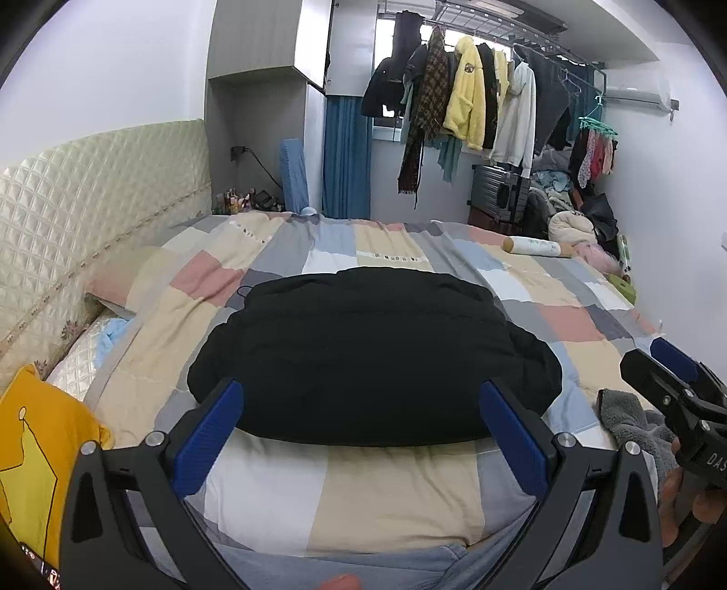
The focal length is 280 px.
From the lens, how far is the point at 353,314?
0.379m

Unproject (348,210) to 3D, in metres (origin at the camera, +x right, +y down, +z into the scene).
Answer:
(-0.108, -0.788, 2.375)

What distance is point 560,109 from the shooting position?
109.2 centimetres

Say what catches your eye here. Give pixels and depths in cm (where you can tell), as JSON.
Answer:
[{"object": "folded black garment", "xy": [373, 354], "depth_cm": 33.1}, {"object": "pastel checked bedspread", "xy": [400, 494], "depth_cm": 30.3}, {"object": "bright window", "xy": [454, 41]}]

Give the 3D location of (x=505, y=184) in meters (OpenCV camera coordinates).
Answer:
(1.094, -0.877, 1.782)

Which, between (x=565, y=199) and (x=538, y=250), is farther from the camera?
(x=565, y=199)

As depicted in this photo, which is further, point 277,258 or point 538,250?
point 538,250

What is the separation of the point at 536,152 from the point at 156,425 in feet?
6.828

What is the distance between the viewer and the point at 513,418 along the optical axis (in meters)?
0.078

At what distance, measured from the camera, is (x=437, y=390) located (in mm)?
315

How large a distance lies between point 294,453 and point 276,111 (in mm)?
1666

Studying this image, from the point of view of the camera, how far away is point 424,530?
10.13 inches

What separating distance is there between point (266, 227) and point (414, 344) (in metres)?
0.860

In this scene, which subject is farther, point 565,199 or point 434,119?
point 565,199

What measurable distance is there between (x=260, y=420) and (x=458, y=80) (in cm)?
166.0

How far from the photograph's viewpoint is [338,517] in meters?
0.273

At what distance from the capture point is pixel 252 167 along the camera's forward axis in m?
1.469

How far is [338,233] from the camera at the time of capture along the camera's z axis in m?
1.006
